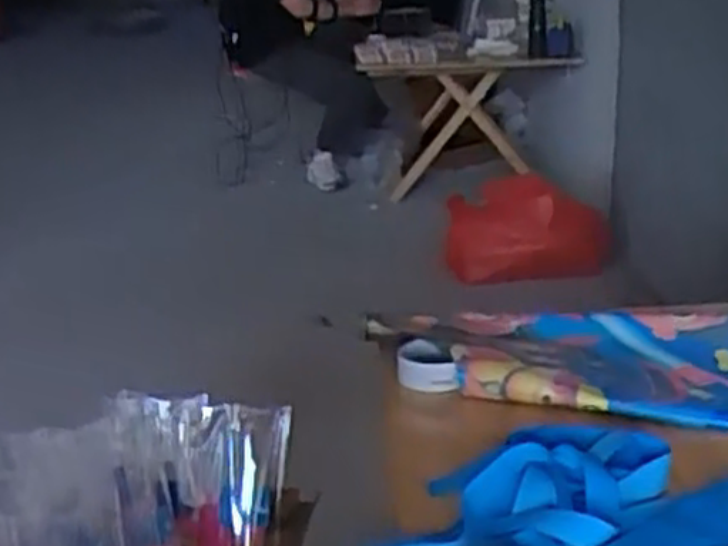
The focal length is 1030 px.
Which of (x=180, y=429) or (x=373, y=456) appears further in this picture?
(x=373, y=456)

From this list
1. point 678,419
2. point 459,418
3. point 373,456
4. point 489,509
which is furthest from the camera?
point 373,456

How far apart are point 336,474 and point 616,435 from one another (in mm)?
1211

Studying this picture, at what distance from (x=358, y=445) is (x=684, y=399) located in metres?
1.11

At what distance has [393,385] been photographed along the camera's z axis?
1.12 m

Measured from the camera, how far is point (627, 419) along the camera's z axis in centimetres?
96.3

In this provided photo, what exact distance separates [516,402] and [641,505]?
21.7 cm

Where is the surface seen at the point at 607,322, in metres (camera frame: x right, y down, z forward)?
(0.280, 0.057, 1.161)

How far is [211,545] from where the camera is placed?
2.923ft

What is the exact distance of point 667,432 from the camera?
3.123 feet

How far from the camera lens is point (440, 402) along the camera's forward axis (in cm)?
107.2

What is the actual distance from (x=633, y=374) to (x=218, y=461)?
468mm

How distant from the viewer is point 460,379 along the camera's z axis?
1050mm

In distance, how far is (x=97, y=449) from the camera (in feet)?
2.69

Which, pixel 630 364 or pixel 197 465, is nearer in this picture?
pixel 197 465

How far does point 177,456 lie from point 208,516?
59mm

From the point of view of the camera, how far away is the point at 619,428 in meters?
0.95

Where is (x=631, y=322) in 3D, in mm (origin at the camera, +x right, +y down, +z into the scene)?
(307, 57, 1160)

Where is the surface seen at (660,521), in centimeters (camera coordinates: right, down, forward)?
(23.6, 19.7, 80.5)

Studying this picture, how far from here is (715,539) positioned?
772 mm

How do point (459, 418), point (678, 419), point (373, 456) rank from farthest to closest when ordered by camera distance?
point (373, 456)
point (459, 418)
point (678, 419)

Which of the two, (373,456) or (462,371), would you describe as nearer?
(462,371)

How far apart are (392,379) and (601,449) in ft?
0.97
